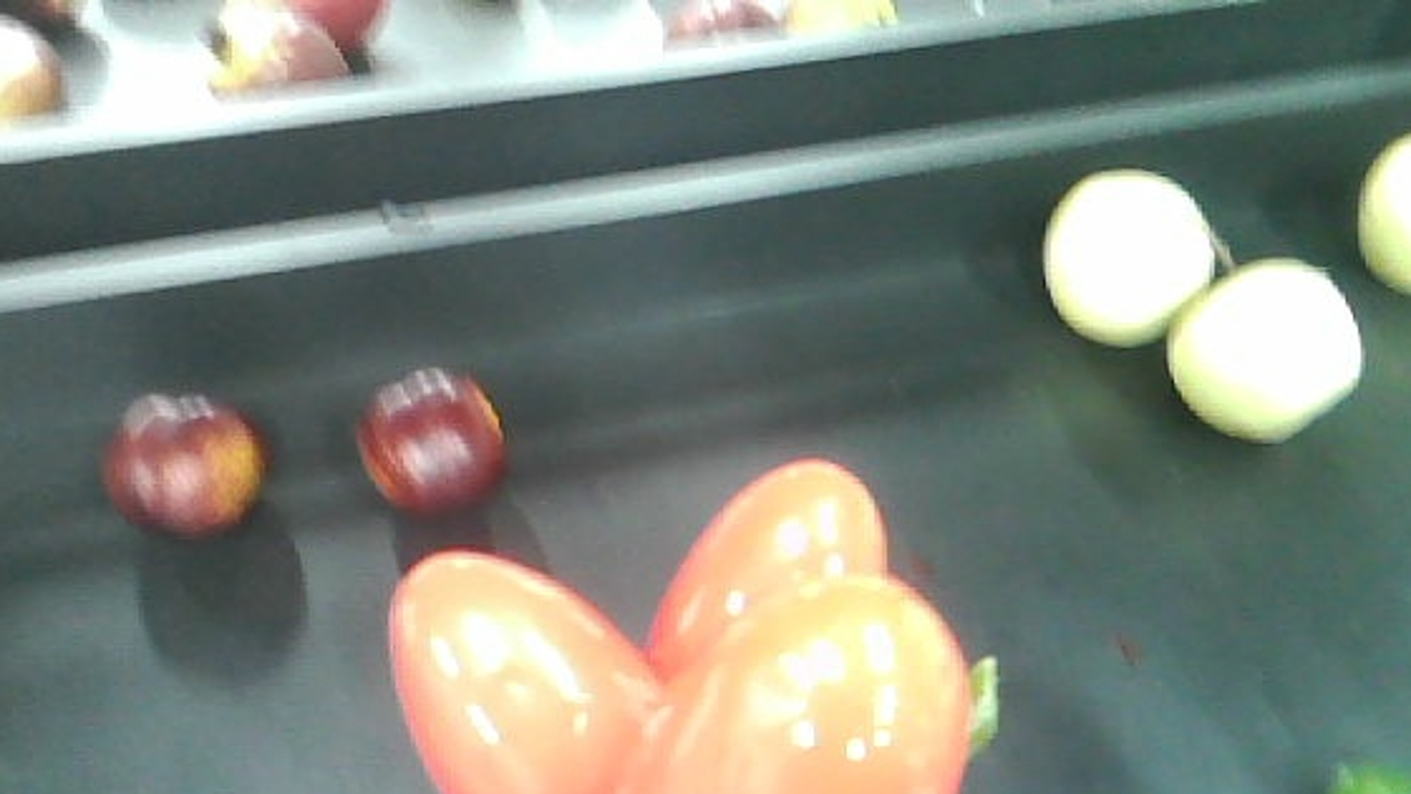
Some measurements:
Along the camera's viewing axis, the dark red fruit at (x=429, y=434) is 54.5 centimetres out.
A grasp on the dark red fruit at (x=429, y=434) requires a jaw opening of about 6.2 centimetres.
